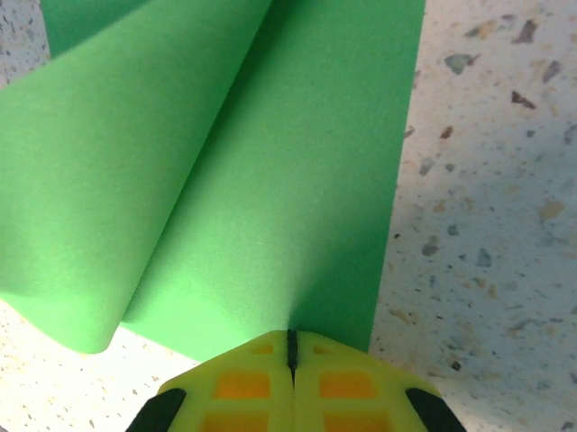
The z-distance from the camera to the point at (x=426, y=350) is 0.08 m.
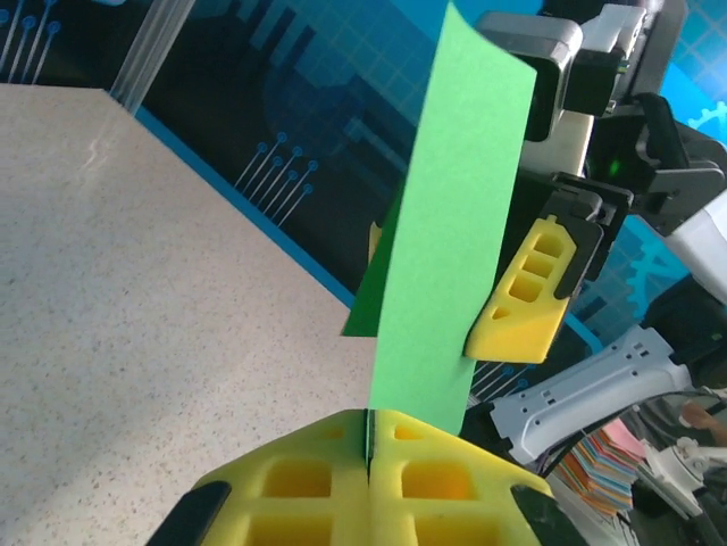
The z-distance from the camera to the point at (x=306, y=237) is 0.84 m.
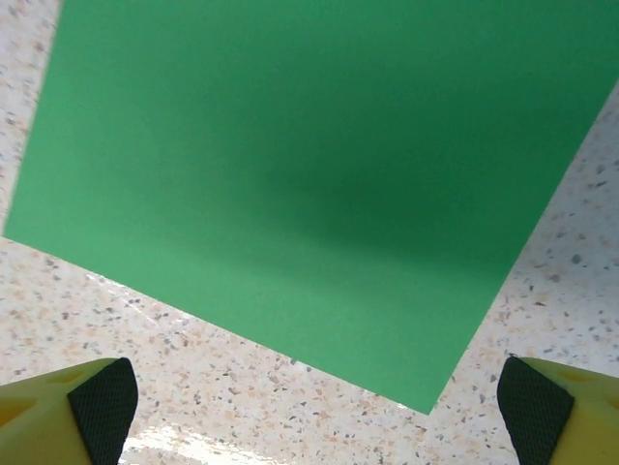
The z-distance from the camera to the point at (x=90, y=298) is 0.16 m.
